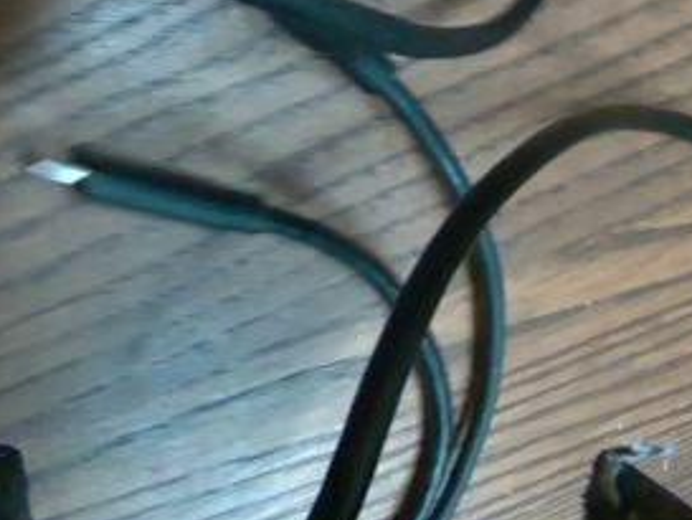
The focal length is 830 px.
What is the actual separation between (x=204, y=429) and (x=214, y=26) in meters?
0.072

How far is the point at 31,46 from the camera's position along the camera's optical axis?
0.116 m

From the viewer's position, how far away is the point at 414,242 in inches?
6.04

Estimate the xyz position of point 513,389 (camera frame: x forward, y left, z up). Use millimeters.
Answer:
(177, -35, -27)

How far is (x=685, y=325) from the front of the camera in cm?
18.9

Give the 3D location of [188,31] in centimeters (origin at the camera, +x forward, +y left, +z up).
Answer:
(12.4, 2.4, 3.5)

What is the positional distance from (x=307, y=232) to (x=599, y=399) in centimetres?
8.5

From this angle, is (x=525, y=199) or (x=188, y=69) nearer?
(x=188, y=69)

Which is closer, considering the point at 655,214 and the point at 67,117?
the point at 67,117

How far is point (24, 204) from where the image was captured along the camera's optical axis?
0.124 meters

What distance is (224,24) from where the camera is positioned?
12.5 cm

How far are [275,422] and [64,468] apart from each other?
3.8 cm

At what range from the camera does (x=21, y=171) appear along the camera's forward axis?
0.402 feet

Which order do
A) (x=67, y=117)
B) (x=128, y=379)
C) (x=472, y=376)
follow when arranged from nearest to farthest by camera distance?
1. (x=67, y=117)
2. (x=128, y=379)
3. (x=472, y=376)

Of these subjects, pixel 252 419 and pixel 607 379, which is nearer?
pixel 252 419

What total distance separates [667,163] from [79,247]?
0.116 metres

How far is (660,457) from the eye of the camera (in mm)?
203

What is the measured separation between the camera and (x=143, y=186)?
12.9cm

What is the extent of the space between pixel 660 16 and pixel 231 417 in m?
0.110

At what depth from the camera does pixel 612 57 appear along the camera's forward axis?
0.154 metres

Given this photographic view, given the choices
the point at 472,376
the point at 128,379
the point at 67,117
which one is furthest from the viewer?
the point at 472,376

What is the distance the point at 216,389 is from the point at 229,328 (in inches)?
0.47

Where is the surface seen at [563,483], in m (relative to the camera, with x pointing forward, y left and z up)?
(0.194, -0.050, -0.051)
